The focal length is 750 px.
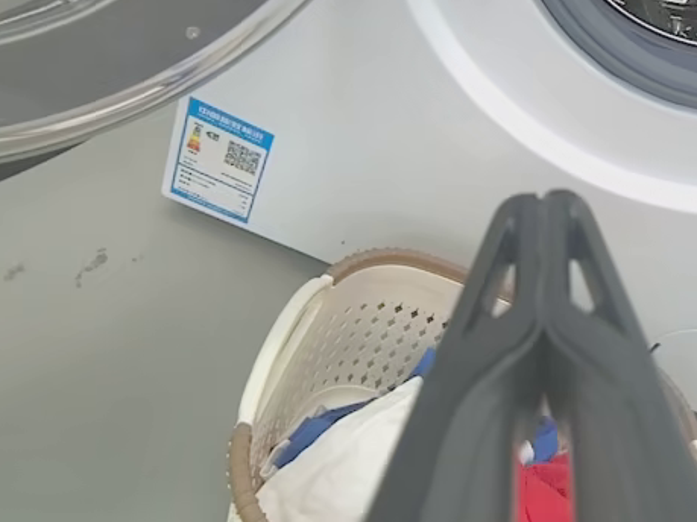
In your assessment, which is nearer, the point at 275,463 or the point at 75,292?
the point at 275,463

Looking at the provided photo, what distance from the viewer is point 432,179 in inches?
23.26

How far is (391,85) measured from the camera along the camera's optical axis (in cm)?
54.2

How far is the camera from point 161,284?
687 millimetres

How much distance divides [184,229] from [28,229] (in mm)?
115

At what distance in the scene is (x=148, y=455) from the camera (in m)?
0.60

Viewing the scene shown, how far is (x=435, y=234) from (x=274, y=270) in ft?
0.52

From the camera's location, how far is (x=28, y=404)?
0.60 m

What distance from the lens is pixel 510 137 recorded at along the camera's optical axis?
537 millimetres

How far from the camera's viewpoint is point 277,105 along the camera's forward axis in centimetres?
59.1

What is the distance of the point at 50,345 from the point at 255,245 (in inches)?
6.94

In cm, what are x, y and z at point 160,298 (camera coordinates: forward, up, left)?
(67.7, -2.7, 14.6)

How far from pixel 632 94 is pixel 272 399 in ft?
1.02

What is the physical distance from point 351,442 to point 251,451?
10.7cm

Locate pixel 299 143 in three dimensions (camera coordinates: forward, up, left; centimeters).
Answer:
(61.2, 9.2, 3.8)

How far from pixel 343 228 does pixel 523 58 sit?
225 millimetres

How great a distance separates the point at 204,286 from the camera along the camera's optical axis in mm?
693

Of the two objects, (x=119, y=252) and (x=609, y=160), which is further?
(x=119, y=252)

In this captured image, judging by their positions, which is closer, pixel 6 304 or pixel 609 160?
pixel 609 160

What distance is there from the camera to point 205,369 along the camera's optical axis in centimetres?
64.3

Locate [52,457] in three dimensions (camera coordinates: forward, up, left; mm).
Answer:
(584, -128, 189)
